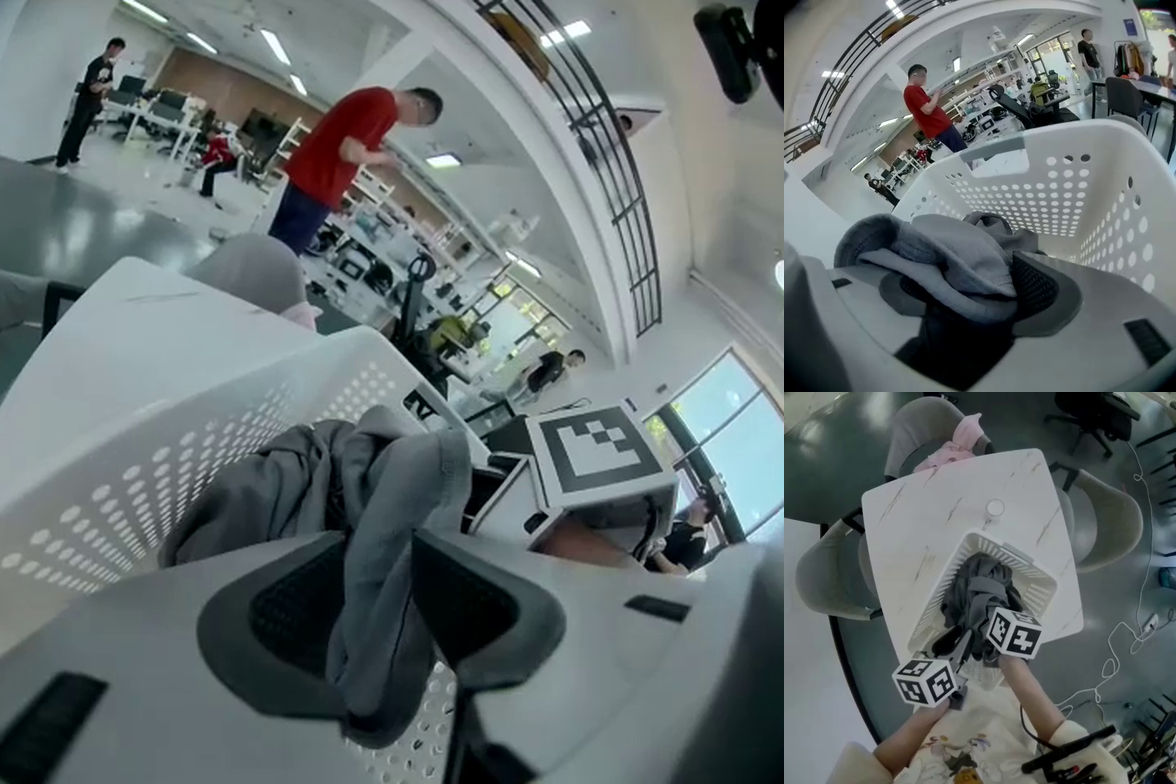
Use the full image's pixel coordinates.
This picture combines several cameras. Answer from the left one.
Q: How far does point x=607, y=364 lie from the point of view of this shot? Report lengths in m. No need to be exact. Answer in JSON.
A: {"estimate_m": 4.0}
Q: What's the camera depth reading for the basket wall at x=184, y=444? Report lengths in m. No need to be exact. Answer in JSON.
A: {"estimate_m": 0.1}
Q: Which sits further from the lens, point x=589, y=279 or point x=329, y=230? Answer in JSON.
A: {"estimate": "point x=589, y=279"}
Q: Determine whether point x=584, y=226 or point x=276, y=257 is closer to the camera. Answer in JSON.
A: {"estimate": "point x=276, y=257"}
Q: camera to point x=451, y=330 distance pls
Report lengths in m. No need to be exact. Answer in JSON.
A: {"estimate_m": 2.2}
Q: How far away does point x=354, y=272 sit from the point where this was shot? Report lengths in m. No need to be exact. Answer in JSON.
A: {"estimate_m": 2.4}
